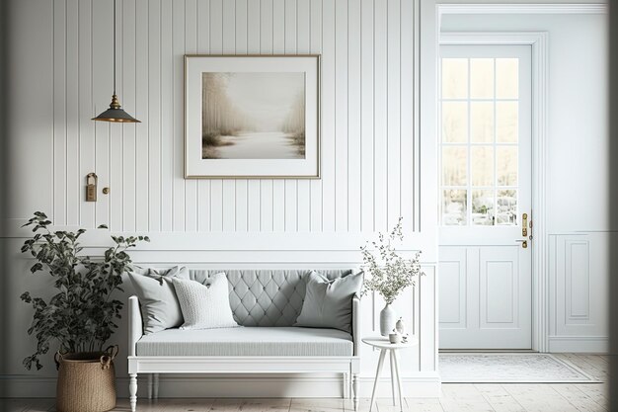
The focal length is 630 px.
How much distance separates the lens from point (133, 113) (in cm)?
395

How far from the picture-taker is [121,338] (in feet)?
12.8

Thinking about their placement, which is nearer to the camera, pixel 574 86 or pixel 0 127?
pixel 0 127

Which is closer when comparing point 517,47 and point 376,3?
point 376,3

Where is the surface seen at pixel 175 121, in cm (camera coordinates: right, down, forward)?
(-84, -53, 396)

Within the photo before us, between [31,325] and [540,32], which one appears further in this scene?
[540,32]

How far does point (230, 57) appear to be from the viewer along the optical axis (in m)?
3.95

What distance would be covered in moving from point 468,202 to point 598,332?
146 cm

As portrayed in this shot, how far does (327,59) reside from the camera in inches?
156

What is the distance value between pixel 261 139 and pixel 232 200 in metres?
0.42

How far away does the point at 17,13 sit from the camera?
3871mm

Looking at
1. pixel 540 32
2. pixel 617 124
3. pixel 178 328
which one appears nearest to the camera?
pixel 617 124

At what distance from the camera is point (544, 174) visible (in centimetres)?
498

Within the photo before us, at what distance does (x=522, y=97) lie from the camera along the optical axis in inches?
198

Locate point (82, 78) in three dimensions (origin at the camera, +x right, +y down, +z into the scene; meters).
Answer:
(-1.41, -0.79, 3.94)

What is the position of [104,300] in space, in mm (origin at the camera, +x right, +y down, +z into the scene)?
(-1239, 573, 3834)

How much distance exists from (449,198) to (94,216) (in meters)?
2.72

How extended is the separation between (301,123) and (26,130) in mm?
1703

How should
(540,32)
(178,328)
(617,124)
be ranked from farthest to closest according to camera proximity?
(540,32) > (178,328) > (617,124)

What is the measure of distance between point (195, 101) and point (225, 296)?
1228 mm

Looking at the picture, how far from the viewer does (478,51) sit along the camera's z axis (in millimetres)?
5027

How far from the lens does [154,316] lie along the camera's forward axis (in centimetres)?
357

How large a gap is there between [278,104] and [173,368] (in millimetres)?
1699
